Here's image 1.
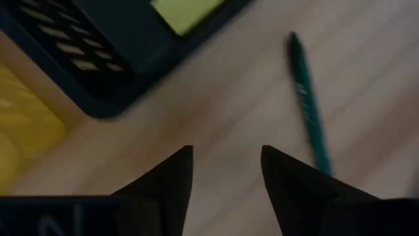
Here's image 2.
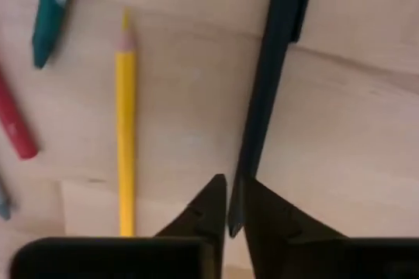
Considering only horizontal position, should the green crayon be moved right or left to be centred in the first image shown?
left
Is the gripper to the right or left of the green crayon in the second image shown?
right
